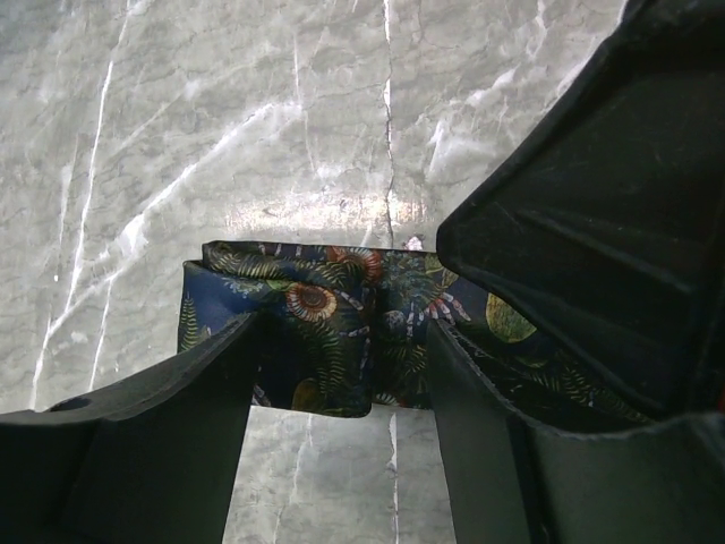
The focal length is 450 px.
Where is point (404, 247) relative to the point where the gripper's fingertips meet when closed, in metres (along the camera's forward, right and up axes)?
(0.016, 0.022, 0.028)

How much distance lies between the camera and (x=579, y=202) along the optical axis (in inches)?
3.58

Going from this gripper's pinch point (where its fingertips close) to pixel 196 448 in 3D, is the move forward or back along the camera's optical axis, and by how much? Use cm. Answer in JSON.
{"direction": "back", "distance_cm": 5.5}

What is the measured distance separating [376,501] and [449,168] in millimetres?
130

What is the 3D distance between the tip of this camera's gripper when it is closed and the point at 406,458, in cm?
6.1

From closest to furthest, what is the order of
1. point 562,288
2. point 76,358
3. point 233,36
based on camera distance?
point 562,288 → point 233,36 → point 76,358

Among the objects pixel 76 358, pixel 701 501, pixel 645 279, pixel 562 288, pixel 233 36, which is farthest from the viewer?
pixel 76 358

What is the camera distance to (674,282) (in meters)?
0.071

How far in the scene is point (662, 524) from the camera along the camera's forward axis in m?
0.040

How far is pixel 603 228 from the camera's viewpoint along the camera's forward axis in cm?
8.7

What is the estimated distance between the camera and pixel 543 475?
0.187 feet

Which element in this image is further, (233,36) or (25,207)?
(25,207)

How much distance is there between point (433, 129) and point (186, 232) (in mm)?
108

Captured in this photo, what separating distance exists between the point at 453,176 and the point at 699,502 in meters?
0.136

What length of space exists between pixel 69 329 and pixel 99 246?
4.2 cm

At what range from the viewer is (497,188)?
4.30 inches

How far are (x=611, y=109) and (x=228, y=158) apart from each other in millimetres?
142

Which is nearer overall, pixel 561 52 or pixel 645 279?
pixel 645 279

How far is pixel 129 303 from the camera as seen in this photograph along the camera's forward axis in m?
0.194

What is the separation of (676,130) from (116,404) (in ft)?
0.341

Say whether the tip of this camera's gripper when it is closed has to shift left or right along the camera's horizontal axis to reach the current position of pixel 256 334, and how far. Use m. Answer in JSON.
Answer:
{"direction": "left", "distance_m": 0.027}

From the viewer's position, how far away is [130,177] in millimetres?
191

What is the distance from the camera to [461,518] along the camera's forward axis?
4.00 inches

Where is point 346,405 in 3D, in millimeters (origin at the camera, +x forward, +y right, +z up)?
(141, -5, -41)

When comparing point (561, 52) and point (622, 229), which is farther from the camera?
point (561, 52)

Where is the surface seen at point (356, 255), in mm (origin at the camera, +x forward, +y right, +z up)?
(161, -2, 7)

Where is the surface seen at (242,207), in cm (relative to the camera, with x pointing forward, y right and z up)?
(17.9, -4.8, 2.7)
